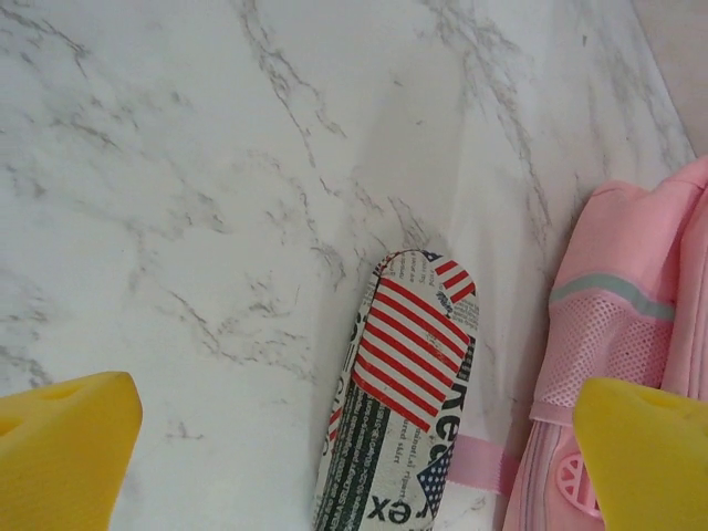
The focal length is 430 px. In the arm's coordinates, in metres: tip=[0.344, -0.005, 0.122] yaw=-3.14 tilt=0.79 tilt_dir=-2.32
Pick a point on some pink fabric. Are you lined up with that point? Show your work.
Pink fabric: pixel (627, 306)
Spot straight below the gripper: (212, 336)
Offset right in the image: about 0.221 m
Offset up in the image: about 0.011 m
Image right, in the arm's axes = (cos(yaw), sin(yaw)) = (cos(-3.14), sin(-3.14)) = (-1.000, -0.002)
Image up, in the arm's axes = (-sin(yaw), cos(yaw)) = (0.002, -1.000)
Move = offset right * image right + offset up * image up = 0.221 * (-1.000, -0.002) + 0.011 * (0.002, -1.000) = (-0.221, -0.011) m
Goal = tip + move = (0.344, -0.005) + (-0.221, -0.011) = (0.123, -0.016) m
Distance to move = sqrt((-0.221)^2 + (-0.011)^2) = 0.221 m
Lined up (within 0.02 m)? 0.221 >= 0.02, so no
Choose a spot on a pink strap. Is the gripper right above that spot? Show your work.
Pink strap: pixel (480, 465)
Spot straight below the gripper: (212, 336)
Offset right in the image: about 0.159 m
Offset up in the image: about -0.087 m
Image right, in the arm's axes = (cos(yaw), sin(yaw)) = (cos(-3.14), sin(-3.14)) = (-1.000, -0.002)
Image up, in the arm's axes = (-sin(yaw), cos(yaw)) = (0.002, -1.000)
Move = offset right * image right + offset up * image up = 0.159 * (-1.000, -0.002) + (-0.087) * (0.002, -1.000) = (-0.159, 0.087) m
Goal = tip + move = (0.344, -0.005) + (-0.159, 0.087) = (0.185, 0.082) m
Distance to move = sqrt((-0.159)^2 + 0.087^2) = 0.181 m
Lined up (within 0.02 m)? 0.181 >= 0.02, so no
